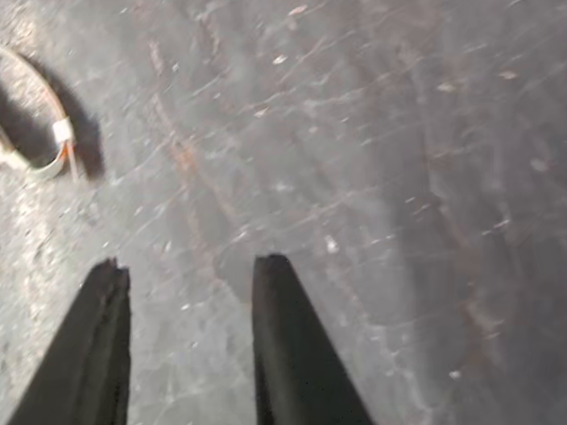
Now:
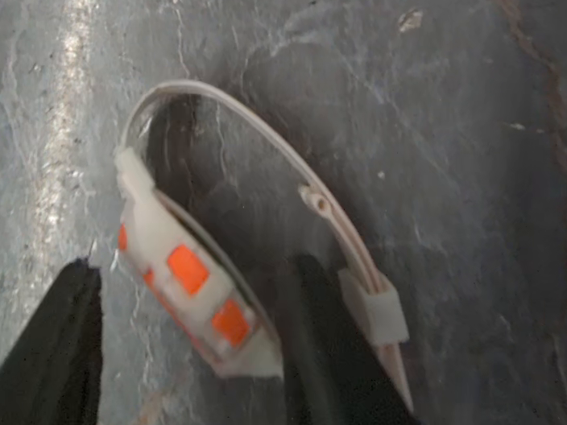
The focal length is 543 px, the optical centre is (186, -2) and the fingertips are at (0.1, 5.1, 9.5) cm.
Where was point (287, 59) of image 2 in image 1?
[19, 16]
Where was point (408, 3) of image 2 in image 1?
out of view
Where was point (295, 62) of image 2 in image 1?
[23, 16]
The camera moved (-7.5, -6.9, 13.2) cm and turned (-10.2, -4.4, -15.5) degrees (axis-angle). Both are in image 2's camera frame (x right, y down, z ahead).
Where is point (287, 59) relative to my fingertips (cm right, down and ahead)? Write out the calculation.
Same point in image 1: (19, 16)
Lens distortion: small
With the camera's turn undone = (19, 16) rotated by (10.2, 4.4, 15.5) degrees = (75, -119)
Parallax in x = 75 - 287 = -212 px
Pixels from centre = 75 - 186 = -111 px
Depth = (focal length × move right - pixels from centre × move ahead) / parallax = (543 × (-7.5) - (-111) × 13.2) / (-212) = (-4072.5 - (-1465.2)) / (-212) = -2607.3 / (-212) = 12.3 cm
Right of the camera = (x - centre x) × depth / focal length = (287 - 186) × 12.3 / 543 = 2.3 cm
Down from the camera = (y - centre y) × depth / focal length = (59 - (-2)) × 12.3 / 543 = 1.4 cm
Offset = (right, down, depth) - fingertips = (2.3, 1.4, 12.3) - (0.1, 5.1, 9.5) = (2.2, -3.7, 2.8) cm
Between the fingers? no
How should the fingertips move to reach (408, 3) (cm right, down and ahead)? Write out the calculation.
Same point in image 1: out of view, so can't triangulate
Depth by eye ≈ 12.1 cm
Right of the camera = (x - centre x) × depth / focal length = (408 - 186) × 12.1 / 543 = 4.9 cm
Down from the camera = (y - centre y) × depth / focal length = (3 - (-2)) × 12.1 / 543 = 0.1 cm
Offset = (right, down, depth) - fingertips = (4.9, 0.1, 12.1) - (0.1, 5.1, 9.5) = (4.8, -5.0, 2.6) cm
Between the fingers? no
